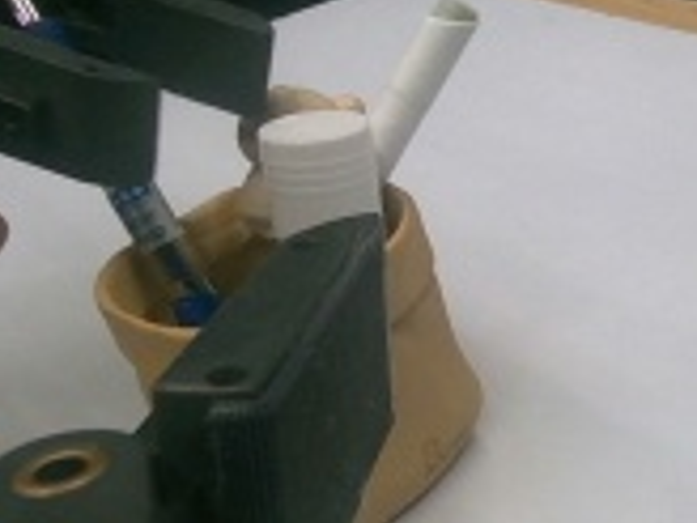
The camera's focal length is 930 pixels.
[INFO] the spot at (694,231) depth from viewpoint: 33.9 cm.
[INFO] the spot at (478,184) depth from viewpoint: 40.7 cm.
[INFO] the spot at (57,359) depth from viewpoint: 35.1 cm.
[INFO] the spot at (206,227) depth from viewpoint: 26.1 cm.
